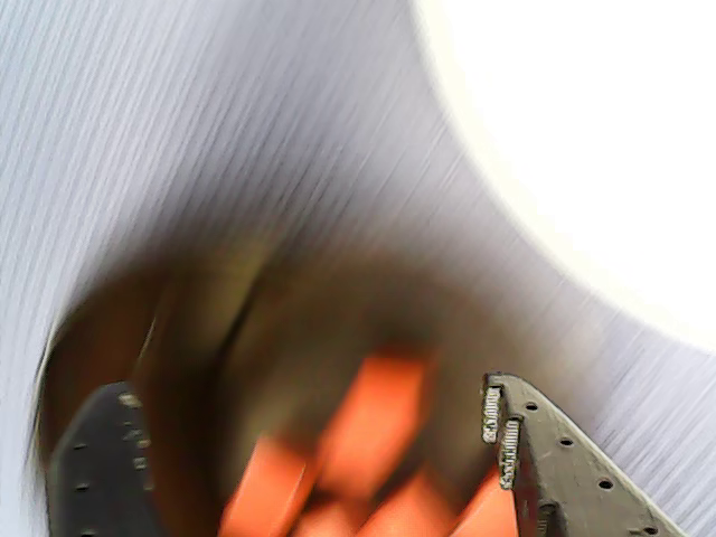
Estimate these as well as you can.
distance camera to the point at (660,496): 20.9 cm.
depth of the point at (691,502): 20.7 cm.
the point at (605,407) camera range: 21.0 cm.
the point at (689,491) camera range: 20.7 cm.
